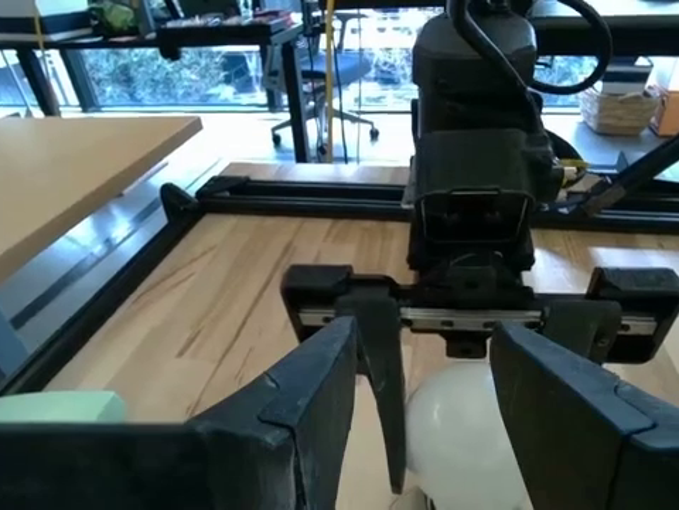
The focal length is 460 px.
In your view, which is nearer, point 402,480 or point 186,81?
point 402,480

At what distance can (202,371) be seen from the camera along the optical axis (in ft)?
1.38

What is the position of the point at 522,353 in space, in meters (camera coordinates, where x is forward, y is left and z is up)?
(0.082, -0.034, -0.018)

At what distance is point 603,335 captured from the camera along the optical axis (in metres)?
0.20

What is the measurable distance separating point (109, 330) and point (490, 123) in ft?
1.41

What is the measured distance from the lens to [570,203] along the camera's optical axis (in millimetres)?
564

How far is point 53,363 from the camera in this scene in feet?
1.41

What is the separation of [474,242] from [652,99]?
10.439 ft

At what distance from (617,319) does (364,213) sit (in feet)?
1.49

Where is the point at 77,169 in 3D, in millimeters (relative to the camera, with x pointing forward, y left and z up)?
(677, 374, 122)

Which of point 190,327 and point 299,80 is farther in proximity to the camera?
point 299,80

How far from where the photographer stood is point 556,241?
0.55 meters

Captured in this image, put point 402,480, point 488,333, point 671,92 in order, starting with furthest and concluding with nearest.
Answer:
point 671,92
point 488,333
point 402,480

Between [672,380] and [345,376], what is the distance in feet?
1.30

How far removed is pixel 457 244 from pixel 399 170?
53.1 cm

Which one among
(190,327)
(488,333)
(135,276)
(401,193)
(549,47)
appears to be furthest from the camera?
(549,47)

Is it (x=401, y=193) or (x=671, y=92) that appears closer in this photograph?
(x=401, y=193)

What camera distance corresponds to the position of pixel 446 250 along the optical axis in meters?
0.21

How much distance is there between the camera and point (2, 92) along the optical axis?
3.50 metres

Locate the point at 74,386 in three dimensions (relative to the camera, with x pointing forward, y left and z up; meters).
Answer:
(0.418, 0.235, -0.116)

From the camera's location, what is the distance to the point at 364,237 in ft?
1.96

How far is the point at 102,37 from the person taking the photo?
2102 millimetres

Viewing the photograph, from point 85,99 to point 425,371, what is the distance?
13.270 feet
